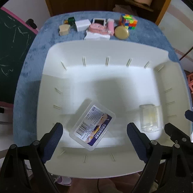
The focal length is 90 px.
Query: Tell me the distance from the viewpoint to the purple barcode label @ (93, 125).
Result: Somewhere near 6.5 in.
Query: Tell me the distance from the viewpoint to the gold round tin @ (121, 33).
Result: Somewhere near 9.7 in.
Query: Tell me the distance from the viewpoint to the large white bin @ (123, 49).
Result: Somewhere near 6.9 in.
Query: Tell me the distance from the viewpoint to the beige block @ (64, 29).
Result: Somewhere near 10.0 in.
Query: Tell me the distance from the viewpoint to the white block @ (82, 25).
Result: Somewhere near 10.0 in.
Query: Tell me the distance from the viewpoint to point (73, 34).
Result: Somewhere near 10.7 in.
